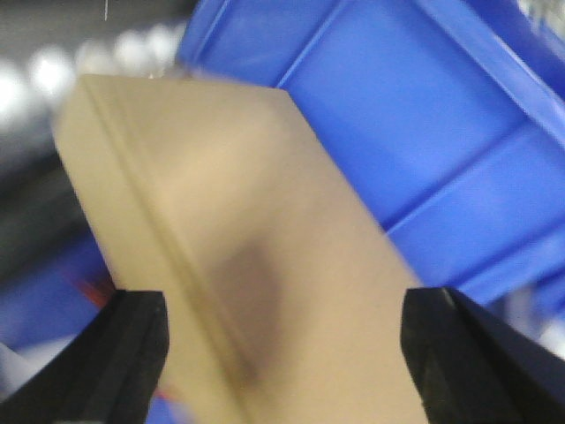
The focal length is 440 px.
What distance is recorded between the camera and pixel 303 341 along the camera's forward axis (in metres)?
0.204

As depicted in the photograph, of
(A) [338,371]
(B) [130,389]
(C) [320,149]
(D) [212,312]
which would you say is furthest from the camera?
(C) [320,149]

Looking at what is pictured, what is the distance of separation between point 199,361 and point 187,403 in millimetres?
23

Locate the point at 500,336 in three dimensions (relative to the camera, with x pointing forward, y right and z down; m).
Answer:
(0.083, 0.041, 0.026)

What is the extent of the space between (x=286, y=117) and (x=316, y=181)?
53 mm

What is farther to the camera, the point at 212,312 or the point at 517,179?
the point at 517,179

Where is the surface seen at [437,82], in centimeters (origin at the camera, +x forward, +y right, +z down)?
(27.2, 9.6, -7.1)

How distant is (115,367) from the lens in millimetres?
81

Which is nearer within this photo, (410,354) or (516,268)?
(410,354)

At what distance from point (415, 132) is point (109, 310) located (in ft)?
0.812

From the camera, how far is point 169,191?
188mm

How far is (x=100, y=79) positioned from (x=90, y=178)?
4.5 centimetres

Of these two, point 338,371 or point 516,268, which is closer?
point 338,371

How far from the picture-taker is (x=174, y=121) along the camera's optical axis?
21.8 cm

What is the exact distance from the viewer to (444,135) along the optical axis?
28.5cm

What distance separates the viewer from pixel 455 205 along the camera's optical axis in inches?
11.63

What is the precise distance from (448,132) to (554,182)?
66 millimetres

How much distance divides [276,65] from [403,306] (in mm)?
245

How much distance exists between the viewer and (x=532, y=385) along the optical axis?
6.7 cm

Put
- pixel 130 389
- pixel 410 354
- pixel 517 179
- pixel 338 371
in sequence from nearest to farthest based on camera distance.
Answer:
pixel 130 389 < pixel 410 354 < pixel 338 371 < pixel 517 179

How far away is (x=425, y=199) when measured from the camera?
0.997ft

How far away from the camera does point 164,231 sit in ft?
0.590

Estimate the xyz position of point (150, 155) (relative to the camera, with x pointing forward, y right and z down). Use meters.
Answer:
(0.191, -0.057, -0.018)
